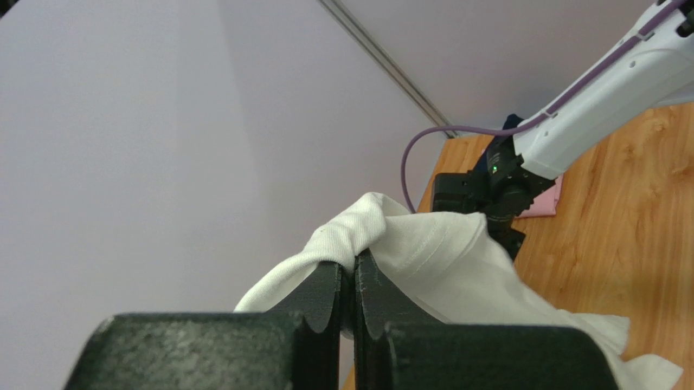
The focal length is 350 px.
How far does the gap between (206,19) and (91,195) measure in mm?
407

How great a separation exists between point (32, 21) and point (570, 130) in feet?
2.609

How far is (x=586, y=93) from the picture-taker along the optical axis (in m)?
0.338

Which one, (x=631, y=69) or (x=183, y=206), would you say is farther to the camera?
(x=183, y=206)

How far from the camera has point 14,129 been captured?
0.548 metres

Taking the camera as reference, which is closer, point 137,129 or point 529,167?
point 529,167

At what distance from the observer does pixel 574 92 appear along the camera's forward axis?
13.82 inches

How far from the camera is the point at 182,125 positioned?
2.248ft

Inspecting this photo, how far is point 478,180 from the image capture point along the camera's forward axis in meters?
0.479

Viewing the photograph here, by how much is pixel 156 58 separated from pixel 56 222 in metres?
0.338

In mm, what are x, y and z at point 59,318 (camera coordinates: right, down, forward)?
(-483, 199, 575)

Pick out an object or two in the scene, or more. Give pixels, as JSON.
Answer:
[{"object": "white t-shirt", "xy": [423, 252]}]

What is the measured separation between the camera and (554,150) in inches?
14.83

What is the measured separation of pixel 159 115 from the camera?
2.172 feet

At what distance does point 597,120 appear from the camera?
339 mm

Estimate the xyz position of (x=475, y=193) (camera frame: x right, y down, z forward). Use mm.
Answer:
(165, -7, 468)

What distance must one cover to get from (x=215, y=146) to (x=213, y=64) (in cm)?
17.0

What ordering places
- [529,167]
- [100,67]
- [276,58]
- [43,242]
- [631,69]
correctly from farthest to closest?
[276,58]
[100,67]
[43,242]
[529,167]
[631,69]
